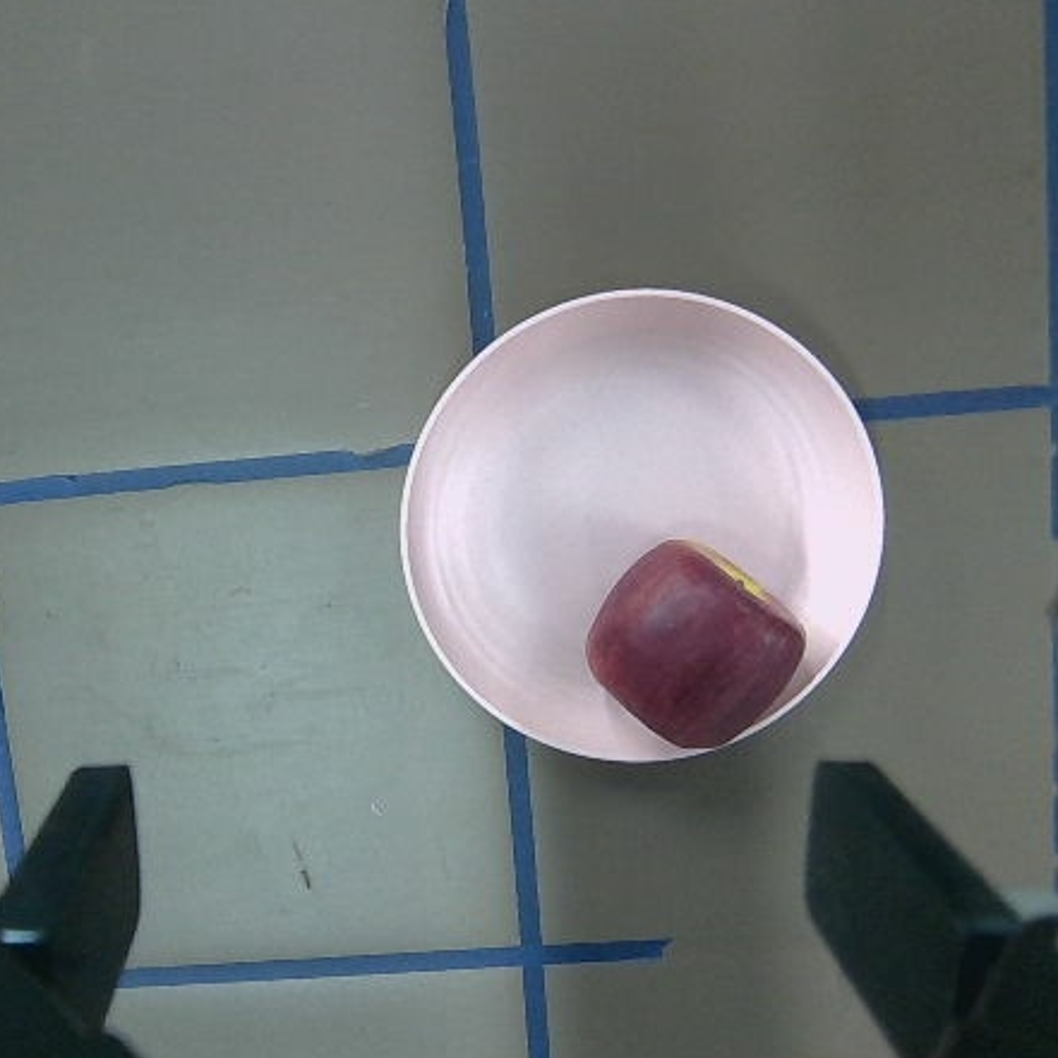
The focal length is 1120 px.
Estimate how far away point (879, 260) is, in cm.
46.4
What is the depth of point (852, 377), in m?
0.47
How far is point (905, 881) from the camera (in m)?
0.12
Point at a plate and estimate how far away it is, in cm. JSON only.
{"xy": [560, 502], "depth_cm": 47.9}
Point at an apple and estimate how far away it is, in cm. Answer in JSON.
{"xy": [692, 646], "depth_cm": 41.2}
